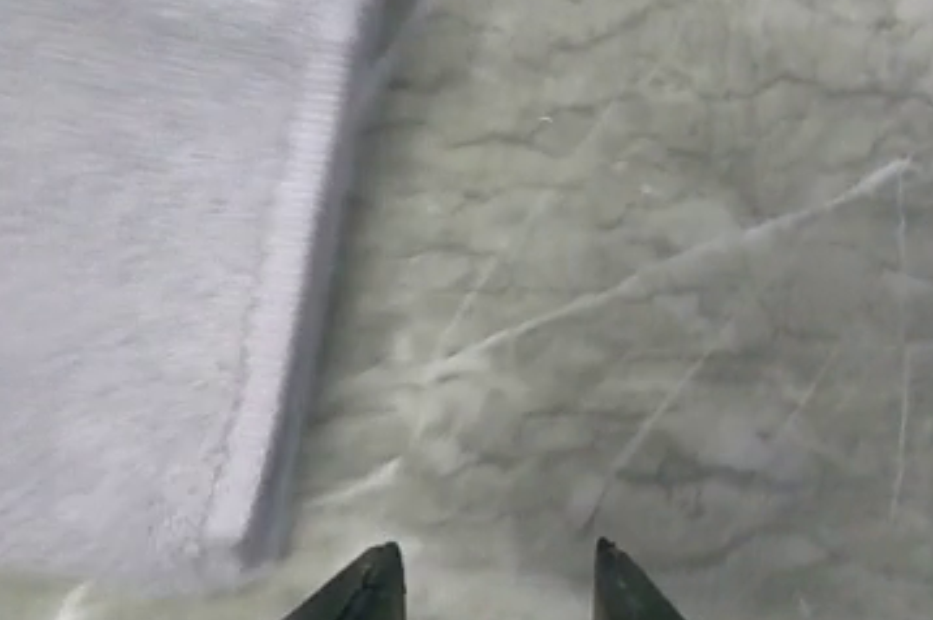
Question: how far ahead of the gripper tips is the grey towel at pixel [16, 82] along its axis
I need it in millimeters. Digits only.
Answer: 63

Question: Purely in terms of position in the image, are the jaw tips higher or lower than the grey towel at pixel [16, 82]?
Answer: lower

